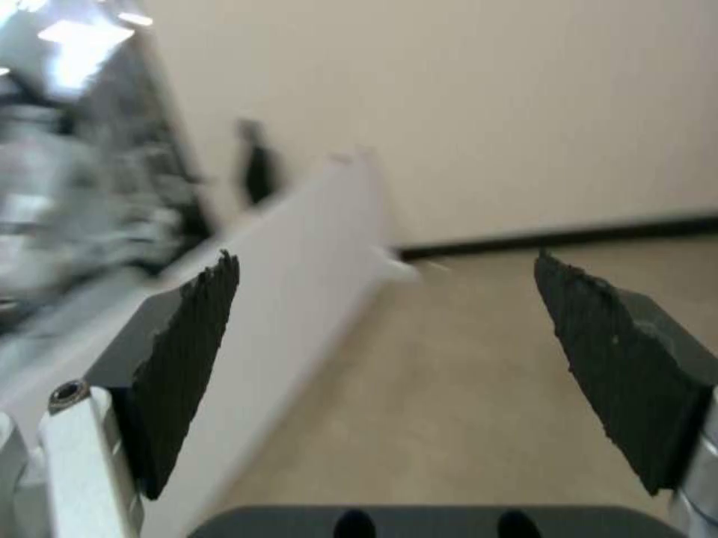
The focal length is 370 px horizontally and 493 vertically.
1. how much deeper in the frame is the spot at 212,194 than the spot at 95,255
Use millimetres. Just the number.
1131
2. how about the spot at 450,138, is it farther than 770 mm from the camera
yes
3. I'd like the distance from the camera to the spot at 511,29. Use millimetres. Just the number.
1020
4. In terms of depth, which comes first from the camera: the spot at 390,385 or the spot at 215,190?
spot at 390,385
